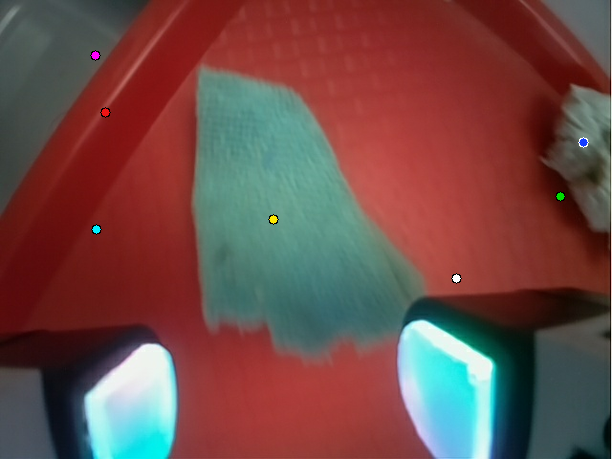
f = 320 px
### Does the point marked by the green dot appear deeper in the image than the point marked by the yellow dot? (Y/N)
Y

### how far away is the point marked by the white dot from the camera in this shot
Its depth is about 11.0 cm.

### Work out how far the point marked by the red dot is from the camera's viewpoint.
I'd estimate 9.1 cm.

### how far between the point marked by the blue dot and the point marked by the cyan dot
About 16.9 cm apart.

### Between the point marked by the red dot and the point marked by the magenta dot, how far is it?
I'd say 3.5 cm.

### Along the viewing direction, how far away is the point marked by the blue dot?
It's about 9.9 cm away.

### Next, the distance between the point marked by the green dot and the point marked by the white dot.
Looks like 5.7 cm.

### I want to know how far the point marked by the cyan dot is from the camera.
The point marked by the cyan dot sits about 10.1 cm away.

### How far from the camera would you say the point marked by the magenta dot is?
The depth is 10.7 cm.

